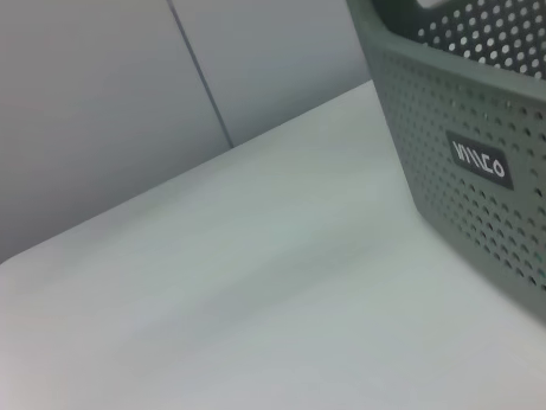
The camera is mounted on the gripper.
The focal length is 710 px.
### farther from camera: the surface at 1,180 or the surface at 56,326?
the surface at 1,180

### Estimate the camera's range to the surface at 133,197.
0.891m

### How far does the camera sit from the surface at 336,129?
0.754m

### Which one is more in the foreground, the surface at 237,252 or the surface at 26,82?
the surface at 237,252

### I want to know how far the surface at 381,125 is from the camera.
0.722m

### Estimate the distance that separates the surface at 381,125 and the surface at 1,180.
0.449m

